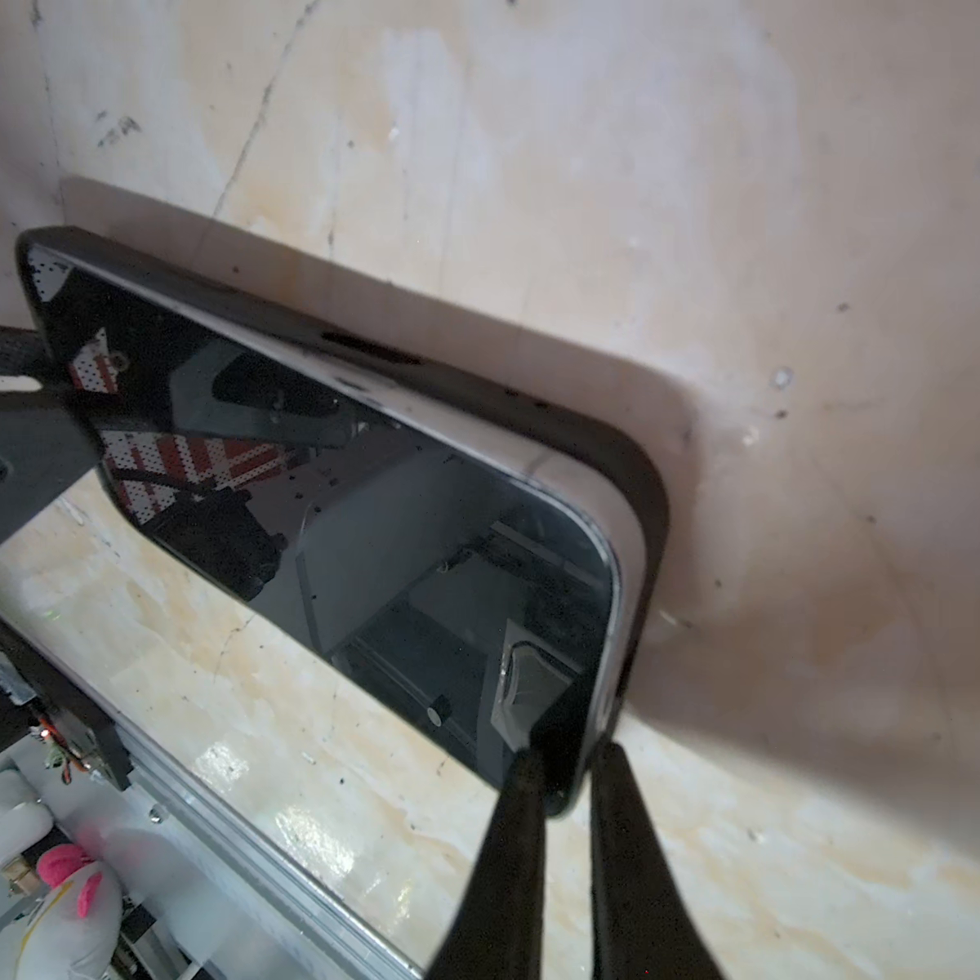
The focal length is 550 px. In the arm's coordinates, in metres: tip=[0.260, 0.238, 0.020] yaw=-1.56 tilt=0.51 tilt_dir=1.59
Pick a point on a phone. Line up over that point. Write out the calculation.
Phone: pixel (434, 522)
Spot straight below the gripper: (566, 782)
Offset right in the picture: about -0.025 m
Offset up in the picture: about 0.042 m
Picture right, in the arm's axes = (cos(yaw), sin(yaw)) = (cos(-1.56), sin(-1.56)) = (0.011, -1.000)
Picture up, in the arm's axes = (-sin(yaw), cos(yaw)) = (1.000, 0.011)
Move = offset right * picture right + offset up * picture up = -0.025 * (0.011, -1.000) + 0.042 * (1.000, 0.011) = (0.042, 0.025) m
Target = tip + move = (0.260, 0.238) + (0.042, 0.025) = (0.302, 0.263) m
Length of the move = sqrt(0.042^2 + 0.025^2) = 0.049 m
Lined up already (within 0.02 m)? 0.049 >= 0.02, so no
